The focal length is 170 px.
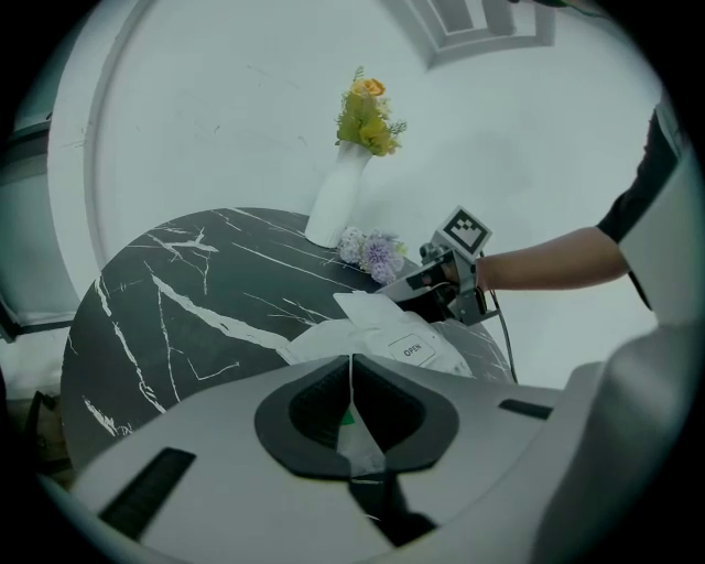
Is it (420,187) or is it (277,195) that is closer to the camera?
(277,195)

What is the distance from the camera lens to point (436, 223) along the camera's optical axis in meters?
0.57

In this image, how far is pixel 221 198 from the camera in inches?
14.30

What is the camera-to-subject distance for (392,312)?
185 mm

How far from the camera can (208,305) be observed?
0.467 feet

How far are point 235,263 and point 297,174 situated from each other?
0.42 meters

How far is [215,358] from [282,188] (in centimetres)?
52.4

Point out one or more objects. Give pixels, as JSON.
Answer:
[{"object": "wet wipes pack", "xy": [388, 339]}]

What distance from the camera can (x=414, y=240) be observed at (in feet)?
2.10

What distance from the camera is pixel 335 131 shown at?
456mm

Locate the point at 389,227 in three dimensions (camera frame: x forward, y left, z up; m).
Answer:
(0.711, -0.168, 0.228)

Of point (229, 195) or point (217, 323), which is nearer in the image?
point (217, 323)

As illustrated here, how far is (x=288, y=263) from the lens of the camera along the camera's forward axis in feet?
0.89

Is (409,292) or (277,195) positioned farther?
(277,195)

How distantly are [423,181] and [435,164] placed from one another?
0.08 metres

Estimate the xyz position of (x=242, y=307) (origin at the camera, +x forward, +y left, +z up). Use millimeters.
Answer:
(162, 120, -33)

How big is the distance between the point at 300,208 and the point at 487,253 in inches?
26.65

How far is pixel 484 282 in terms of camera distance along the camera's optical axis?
0.20m
